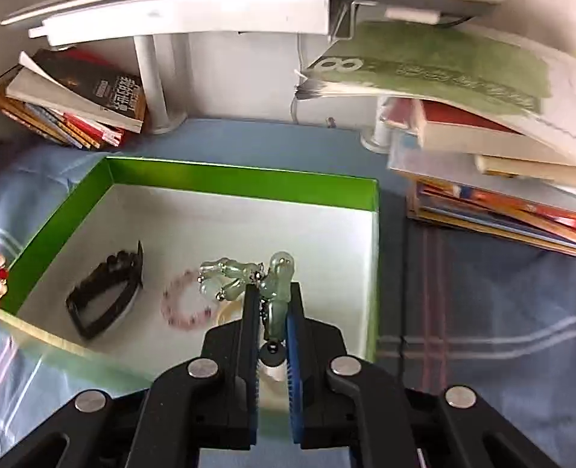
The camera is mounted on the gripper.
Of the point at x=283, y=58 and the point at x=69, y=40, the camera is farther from the point at x=283, y=58.
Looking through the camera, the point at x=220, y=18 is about 214mm away.
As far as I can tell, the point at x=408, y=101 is 351mm from the camera.
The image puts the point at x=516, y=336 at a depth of 267mm.
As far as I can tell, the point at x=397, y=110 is 347mm from the camera.
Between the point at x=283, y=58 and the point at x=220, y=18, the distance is 320mm.
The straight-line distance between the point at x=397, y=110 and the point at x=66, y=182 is 430mm.
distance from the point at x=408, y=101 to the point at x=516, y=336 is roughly 251mm
